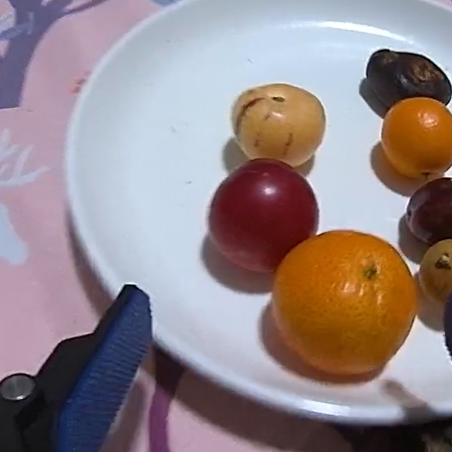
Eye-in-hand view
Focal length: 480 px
how wide the large orange at (343, 288) is?
45 mm, roughly.

Range to the large orange at (343, 288)?
It's 134 mm away.

The white plate is how far from the camera?
About 211 mm from the camera.

